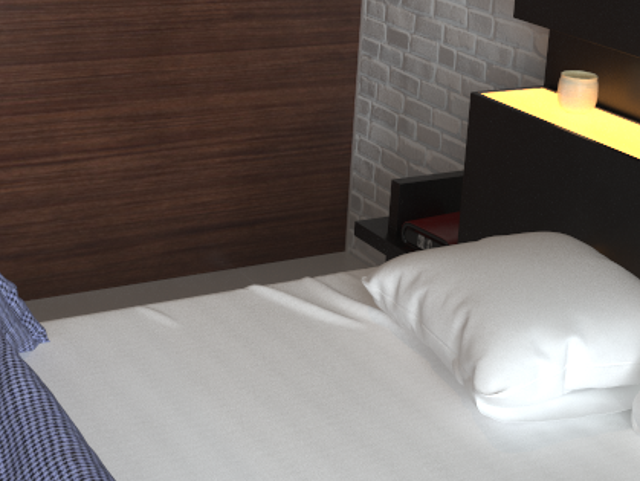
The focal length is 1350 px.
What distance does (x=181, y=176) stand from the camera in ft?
12.6

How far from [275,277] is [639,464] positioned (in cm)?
193

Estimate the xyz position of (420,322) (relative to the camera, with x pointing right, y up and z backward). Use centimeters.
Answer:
(18, -15, -247)

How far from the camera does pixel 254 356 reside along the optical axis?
2475 millimetres

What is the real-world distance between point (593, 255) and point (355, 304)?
48 centimetres

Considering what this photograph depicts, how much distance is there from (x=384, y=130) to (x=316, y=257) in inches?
18.7

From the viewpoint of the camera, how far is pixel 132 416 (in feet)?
7.36

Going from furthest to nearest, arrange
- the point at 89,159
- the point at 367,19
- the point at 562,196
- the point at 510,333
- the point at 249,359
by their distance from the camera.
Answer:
the point at 367,19 → the point at 89,159 → the point at 562,196 → the point at 249,359 → the point at 510,333

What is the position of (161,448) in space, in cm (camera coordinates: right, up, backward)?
(-25, -32, -215)

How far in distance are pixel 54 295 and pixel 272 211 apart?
0.69 metres

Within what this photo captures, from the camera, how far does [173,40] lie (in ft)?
12.1

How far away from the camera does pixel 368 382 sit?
7.89ft

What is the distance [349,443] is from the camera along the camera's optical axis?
2.20 meters

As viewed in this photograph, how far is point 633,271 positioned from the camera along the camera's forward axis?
2665 mm

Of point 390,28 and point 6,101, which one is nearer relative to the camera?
point 6,101

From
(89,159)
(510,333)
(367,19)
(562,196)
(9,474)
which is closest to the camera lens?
(9,474)

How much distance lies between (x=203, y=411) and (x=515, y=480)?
0.52 m

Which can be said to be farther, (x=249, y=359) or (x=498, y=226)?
(x=498, y=226)

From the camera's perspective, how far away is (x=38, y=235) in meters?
3.68

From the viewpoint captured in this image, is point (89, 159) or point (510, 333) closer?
point (510, 333)

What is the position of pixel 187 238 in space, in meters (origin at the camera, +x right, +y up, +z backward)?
(-0.38, 0.01, -3.92)

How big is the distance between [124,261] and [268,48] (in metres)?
0.73

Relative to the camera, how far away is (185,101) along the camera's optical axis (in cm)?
376
